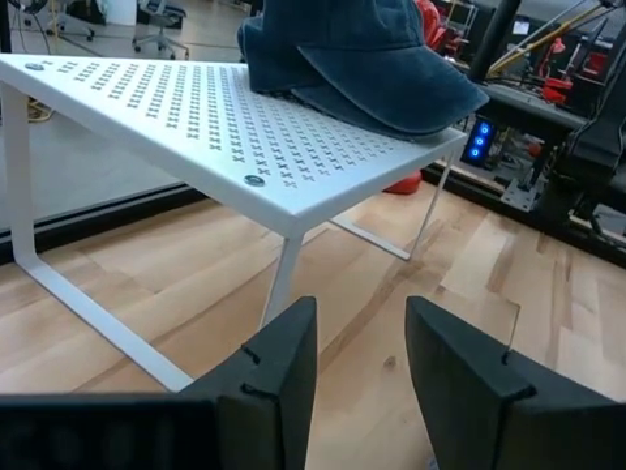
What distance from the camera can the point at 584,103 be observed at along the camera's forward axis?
3.288 feet

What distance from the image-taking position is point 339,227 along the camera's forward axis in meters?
0.515

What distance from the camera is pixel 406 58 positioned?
12.90 inches

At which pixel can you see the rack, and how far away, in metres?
[230, 124], 0.246 metres

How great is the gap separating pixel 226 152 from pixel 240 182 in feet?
0.109

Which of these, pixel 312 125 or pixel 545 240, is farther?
pixel 545 240

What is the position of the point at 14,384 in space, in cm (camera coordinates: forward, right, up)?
(24.3, -17.1, -8.6)

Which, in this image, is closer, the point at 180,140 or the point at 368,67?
the point at 180,140

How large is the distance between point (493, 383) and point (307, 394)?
0.038 meters

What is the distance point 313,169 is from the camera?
0.219 m

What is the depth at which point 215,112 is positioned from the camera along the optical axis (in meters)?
0.259

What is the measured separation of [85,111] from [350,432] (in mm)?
238

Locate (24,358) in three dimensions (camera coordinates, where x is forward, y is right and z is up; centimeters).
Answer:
(25.9, -17.6, -7.5)

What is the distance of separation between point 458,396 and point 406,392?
0.249m

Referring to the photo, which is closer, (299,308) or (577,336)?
(299,308)

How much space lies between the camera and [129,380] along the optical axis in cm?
26.2

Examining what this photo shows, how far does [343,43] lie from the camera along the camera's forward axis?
322 mm

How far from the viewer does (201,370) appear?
281mm
